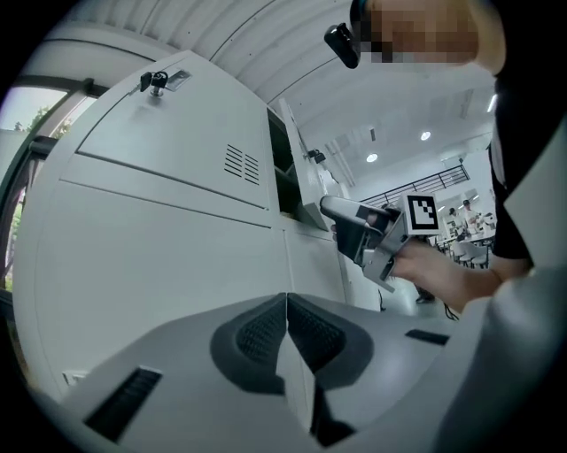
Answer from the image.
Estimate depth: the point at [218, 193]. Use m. 0.157 metres
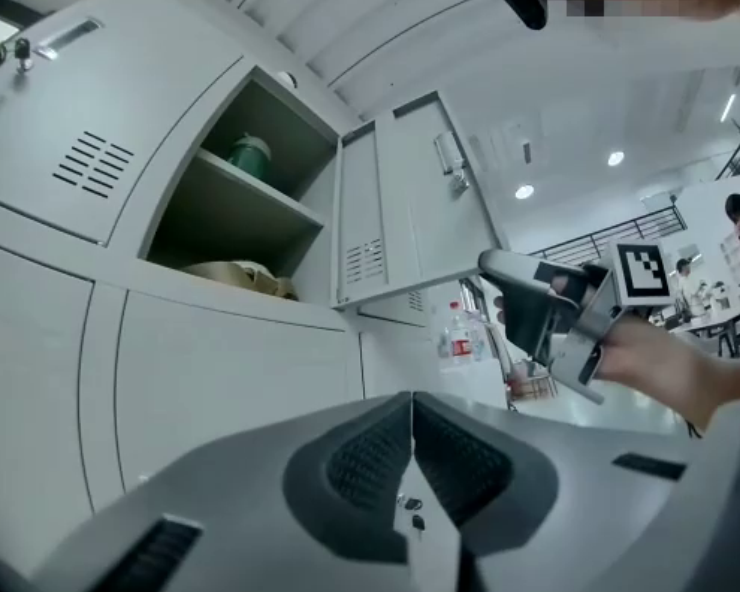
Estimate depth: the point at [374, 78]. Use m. 1.081 metres
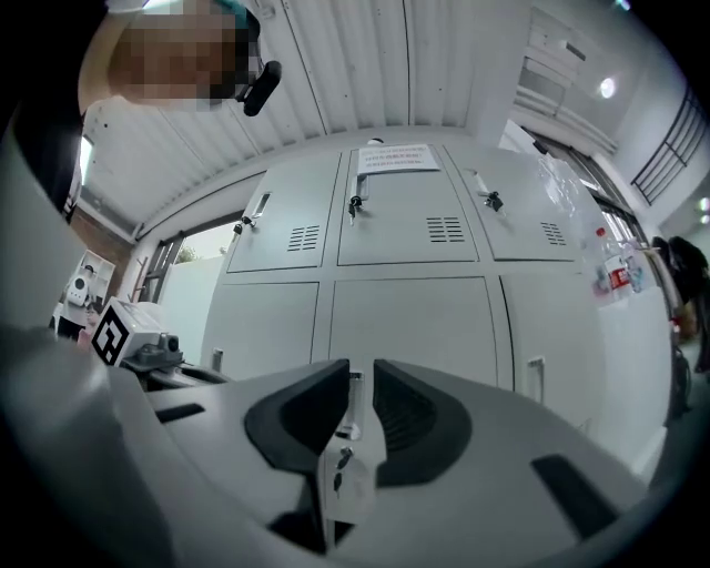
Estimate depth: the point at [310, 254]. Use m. 0.328 metres
